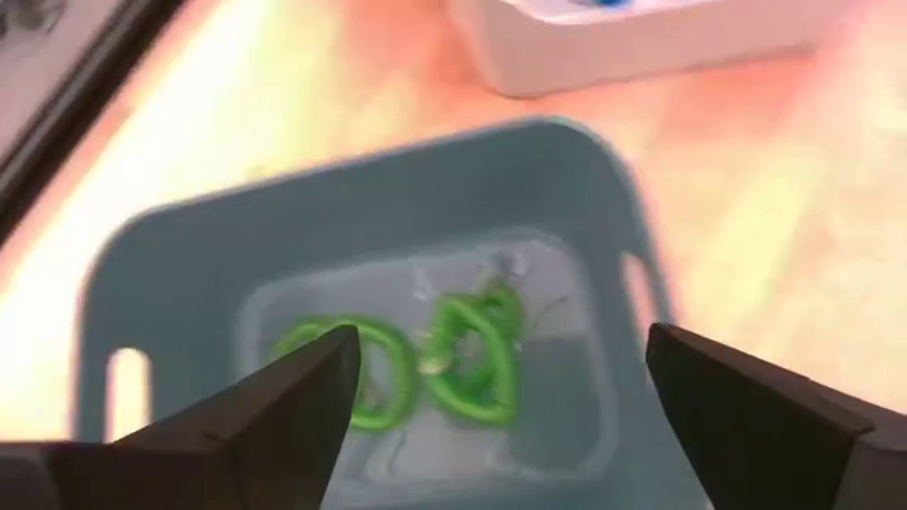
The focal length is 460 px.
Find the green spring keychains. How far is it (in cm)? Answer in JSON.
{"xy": [475, 364], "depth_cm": 21.1}
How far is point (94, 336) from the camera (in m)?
0.170
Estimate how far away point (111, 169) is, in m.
0.288
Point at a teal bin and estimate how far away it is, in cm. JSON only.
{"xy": [169, 269], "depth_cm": 19.6}
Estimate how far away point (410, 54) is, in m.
0.261
